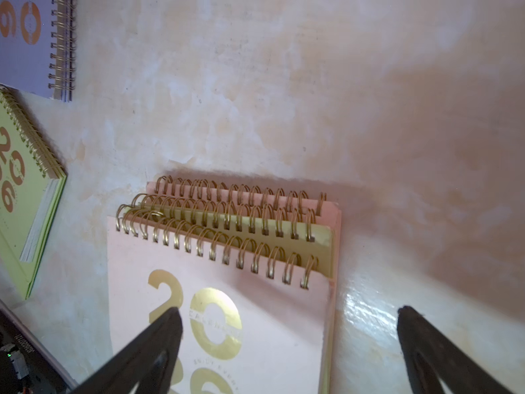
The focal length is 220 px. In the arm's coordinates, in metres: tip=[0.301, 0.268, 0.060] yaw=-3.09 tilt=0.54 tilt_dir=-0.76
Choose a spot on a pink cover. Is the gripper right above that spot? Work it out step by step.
Pink cover: at (273, 368)
Going straight down, the gripper lands at: (293, 314)
Error right in the picture ~ -0.009 m
Error up in the picture ~ -0.029 m
Picture right, in the arm's axes = (cos(yaw), sin(yaw)) = (cos(-3.09), sin(-3.09)) = (-0.999, -0.052)
Picture up, in the arm's axes = (-sin(yaw), cos(yaw)) = (0.052, -0.999)
Move = error right * picture right + error up * picture up = -0.009 * (-0.999, -0.052) + (-0.029) * (0.052, -0.999) = (0.007, 0.029) m
Target = tip + move = (0.301, 0.268) + (0.007, 0.029) = (0.308, 0.297) m
Distance to move = sqrt(0.007**2 + 0.029**2) = 0.030 m
Lined up (within 0.02 m)? 0.030 >= 0.02, so no
